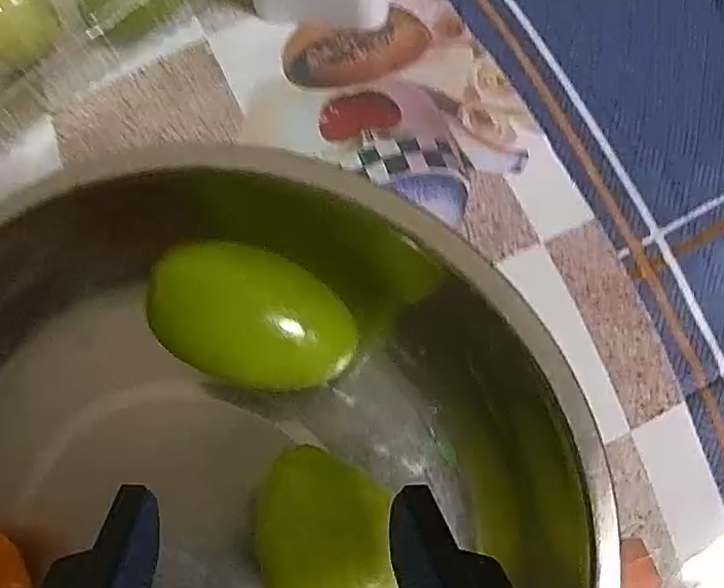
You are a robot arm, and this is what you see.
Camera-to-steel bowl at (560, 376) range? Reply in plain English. The depth of the steel bowl at (560, 376) is 14.5 centimetres.
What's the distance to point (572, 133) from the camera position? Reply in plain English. The depth of point (572, 133) is 19.8 centimetres.
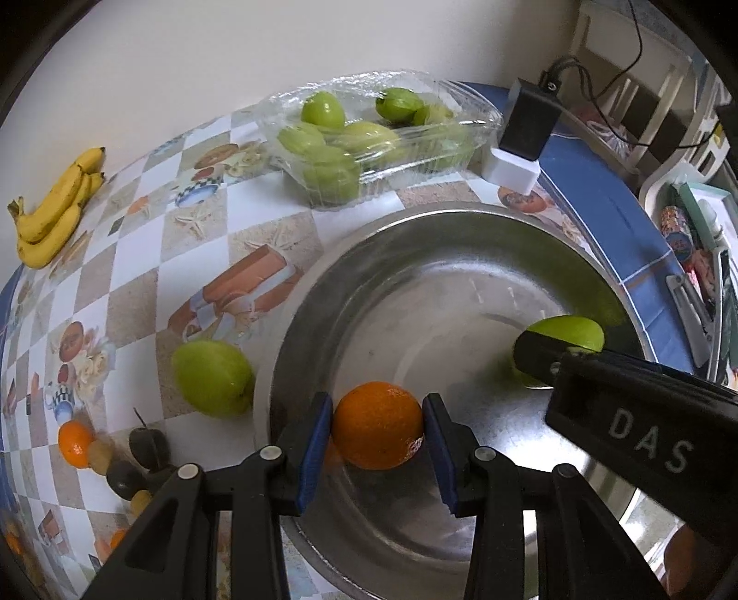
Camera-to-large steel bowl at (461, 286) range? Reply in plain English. The depth of the large steel bowl at (461, 286) is 17.2 centimetres.
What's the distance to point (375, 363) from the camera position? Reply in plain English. The depth of point (375, 363) is 15.3 centimetres.
